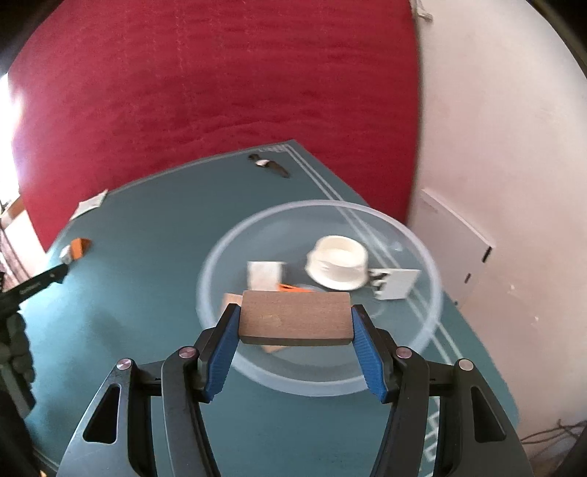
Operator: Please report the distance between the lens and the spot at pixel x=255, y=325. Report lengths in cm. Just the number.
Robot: 11.0
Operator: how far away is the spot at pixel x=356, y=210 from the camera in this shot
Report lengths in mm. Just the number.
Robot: 276
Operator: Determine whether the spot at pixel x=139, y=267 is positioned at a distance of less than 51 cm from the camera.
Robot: Yep.
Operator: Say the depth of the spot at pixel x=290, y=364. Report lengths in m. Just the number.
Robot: 0.169
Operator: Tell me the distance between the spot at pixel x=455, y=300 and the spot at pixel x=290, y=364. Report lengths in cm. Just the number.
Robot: 86.2
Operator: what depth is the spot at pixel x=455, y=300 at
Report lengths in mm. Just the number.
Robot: 728
